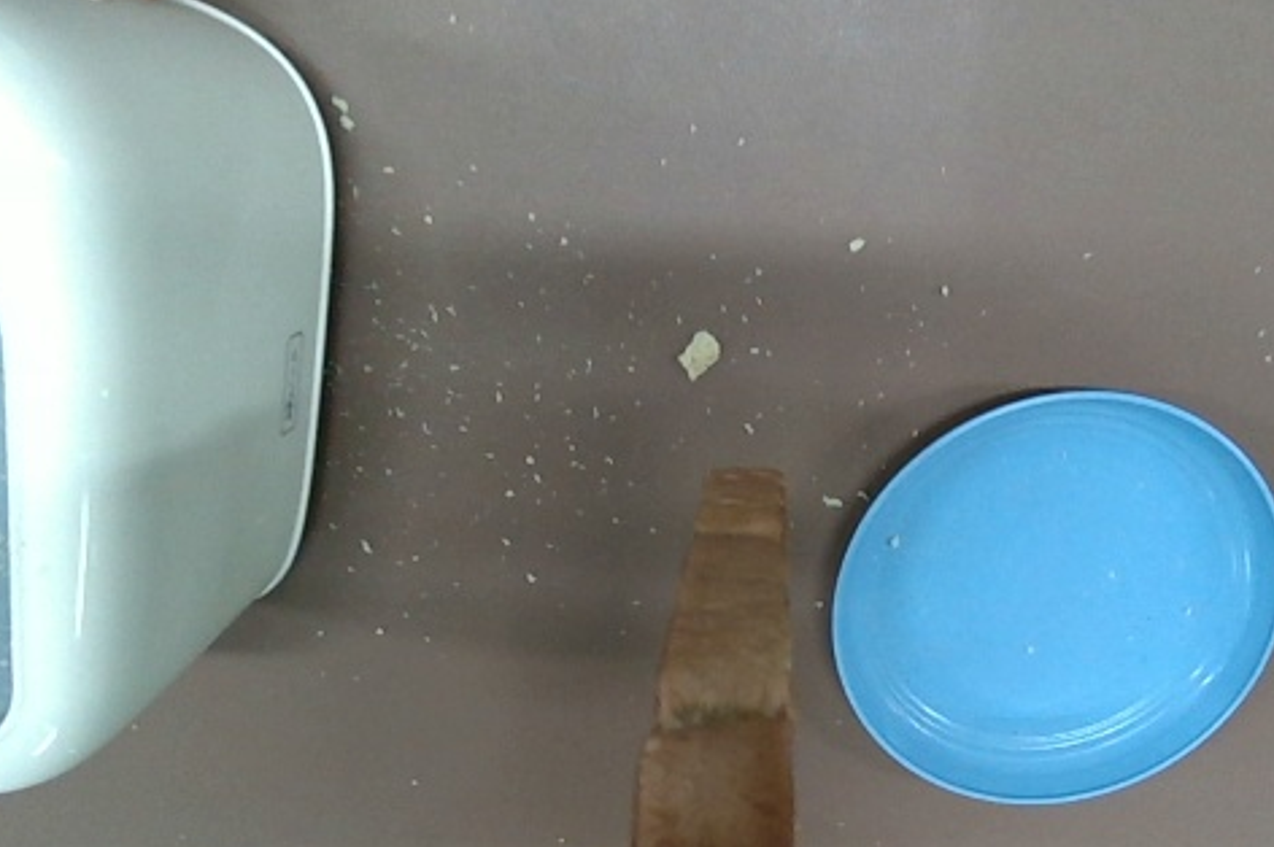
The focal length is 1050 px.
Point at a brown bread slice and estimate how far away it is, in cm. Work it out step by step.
Position in the image: (719, 751)
Endpoints: (634, 794), (796, 800)
Apparent size = sqrt((796 - 634)^2 + (800 - 794)^2) = 162 px
Physical size: about 1.8 cm
Depth = focal length * physical size / apparent size = 1050 * 1.8 / 162 = 11.7 cm
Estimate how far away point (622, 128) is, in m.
0.39
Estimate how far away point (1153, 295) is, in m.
0.42
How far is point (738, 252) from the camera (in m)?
0.40
